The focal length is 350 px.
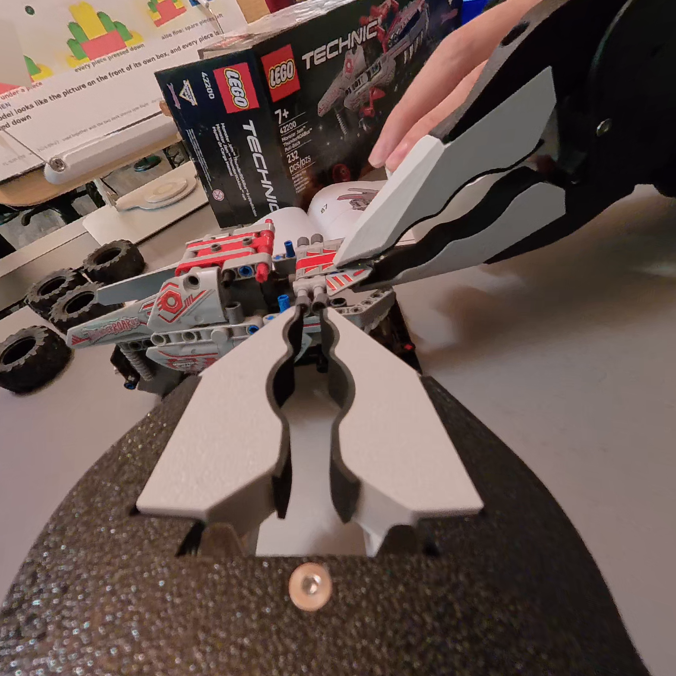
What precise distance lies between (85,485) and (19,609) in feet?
0.068

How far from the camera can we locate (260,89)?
27.7cm

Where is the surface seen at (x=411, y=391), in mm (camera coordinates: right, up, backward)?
(19, -15, -93)

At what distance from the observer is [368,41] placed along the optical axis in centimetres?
32.2

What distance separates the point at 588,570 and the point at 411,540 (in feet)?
0.091

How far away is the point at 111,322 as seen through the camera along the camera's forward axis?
0.157 meters

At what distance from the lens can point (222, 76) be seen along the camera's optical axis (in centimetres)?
27.4

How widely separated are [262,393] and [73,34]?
41.0cm

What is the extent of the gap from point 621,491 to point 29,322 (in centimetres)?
46.9

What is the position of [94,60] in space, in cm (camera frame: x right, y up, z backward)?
(-22.2, 24.9, -30.6)

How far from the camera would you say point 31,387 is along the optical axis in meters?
0.257

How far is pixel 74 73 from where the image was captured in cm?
30.0

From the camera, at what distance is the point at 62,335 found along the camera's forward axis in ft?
0.984

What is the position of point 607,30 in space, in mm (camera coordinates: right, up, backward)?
(88, 101, -126)

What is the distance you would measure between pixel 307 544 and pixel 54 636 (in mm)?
128

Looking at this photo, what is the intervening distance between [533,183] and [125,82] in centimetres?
36.7

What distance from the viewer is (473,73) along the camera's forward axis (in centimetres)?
15.0

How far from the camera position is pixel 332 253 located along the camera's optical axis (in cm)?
18.1
